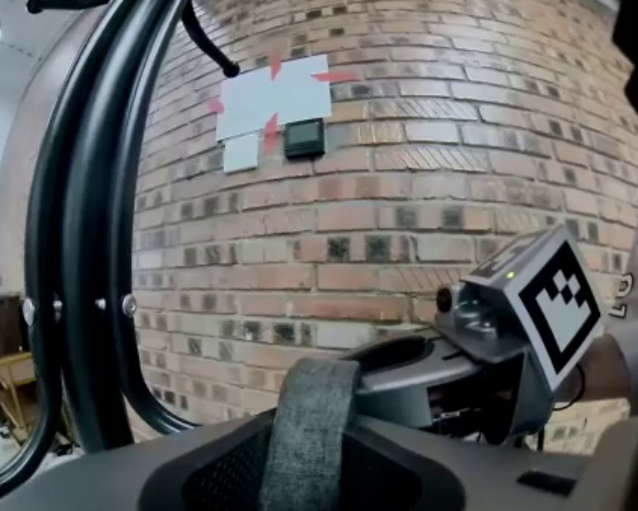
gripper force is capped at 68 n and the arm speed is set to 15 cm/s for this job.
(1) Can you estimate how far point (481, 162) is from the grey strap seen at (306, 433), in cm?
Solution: 54.7 cm.
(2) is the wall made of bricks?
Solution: yes, it's a brick wall.
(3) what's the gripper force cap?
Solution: 68 n
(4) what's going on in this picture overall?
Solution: a wide-angle camera on a gripper or robot is facing a brick wall with some white panels, red tape-like marks and a dark square thing on it. there are thick black tubes on the left, and a device with a black and white marker on the right. a grey strap runs over the dark gear at the bottom.
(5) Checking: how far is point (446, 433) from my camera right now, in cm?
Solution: 9.5 cm.
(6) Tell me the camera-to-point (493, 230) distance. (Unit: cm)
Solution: 39.8 cm.
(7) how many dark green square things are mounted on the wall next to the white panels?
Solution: there's just one.
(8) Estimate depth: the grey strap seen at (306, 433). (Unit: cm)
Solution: 7.4 cm.
